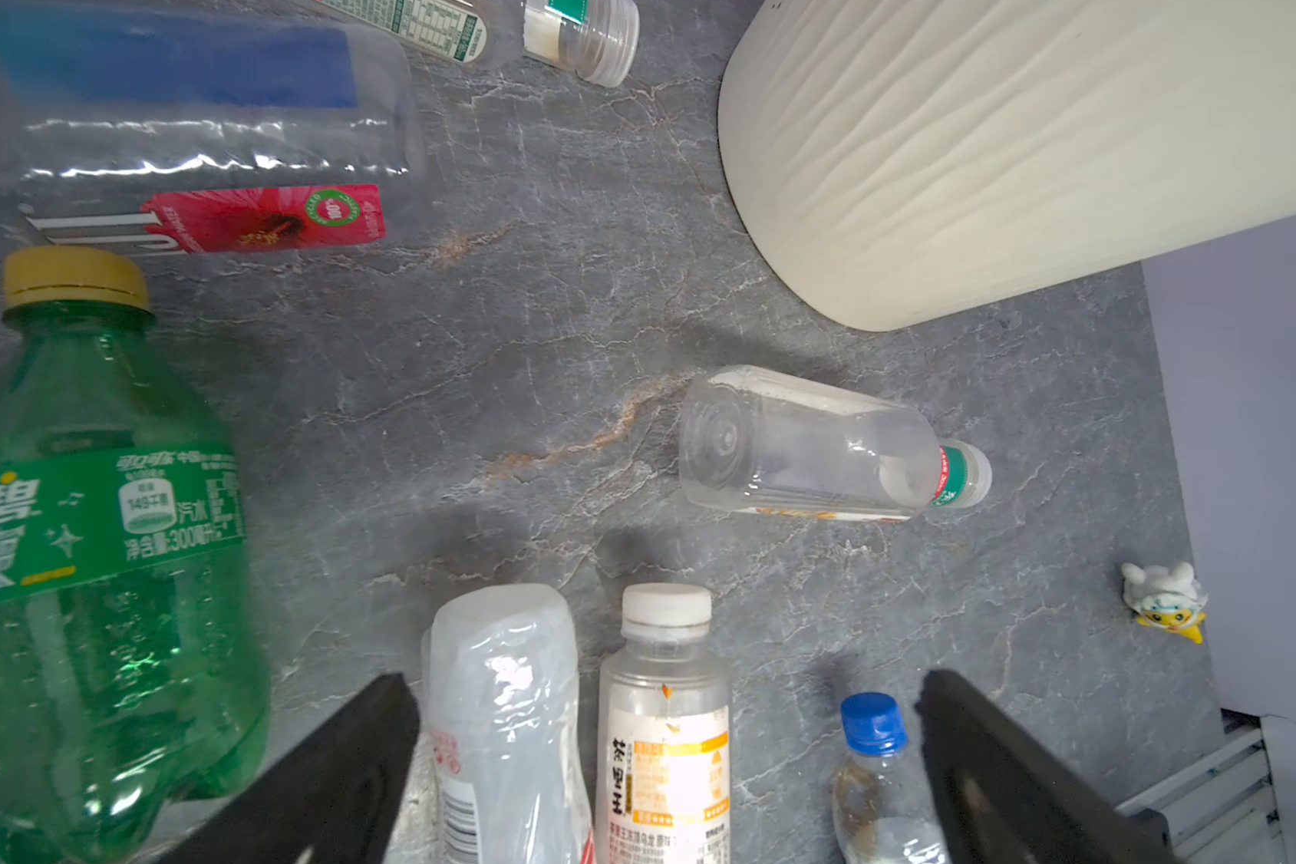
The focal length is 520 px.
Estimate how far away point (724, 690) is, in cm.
21.5
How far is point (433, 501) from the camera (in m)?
0.227
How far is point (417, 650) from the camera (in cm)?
21.6
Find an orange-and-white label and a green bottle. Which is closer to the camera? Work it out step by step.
Orange-and-white label: pixel (664, 800), depth ≈ 19.5 cm
Green bottle: pixel (90, 506), depth ≈ 13.7 cm
Depths: 13.7 < 19.5
Closer: green bottle
